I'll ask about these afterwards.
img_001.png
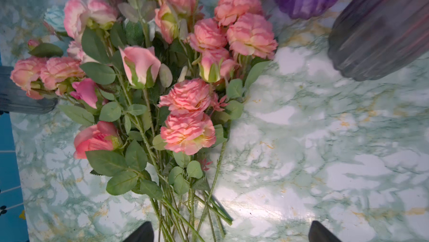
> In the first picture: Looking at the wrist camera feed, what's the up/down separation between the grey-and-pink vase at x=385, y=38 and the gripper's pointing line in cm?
up: 10.1cm
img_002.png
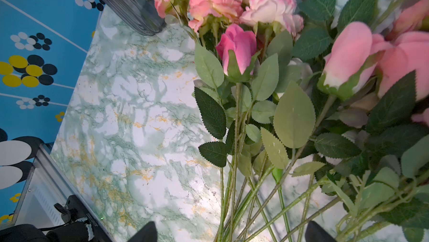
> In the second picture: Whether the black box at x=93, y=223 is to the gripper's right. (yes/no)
no
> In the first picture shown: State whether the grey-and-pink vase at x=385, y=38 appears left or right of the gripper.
right
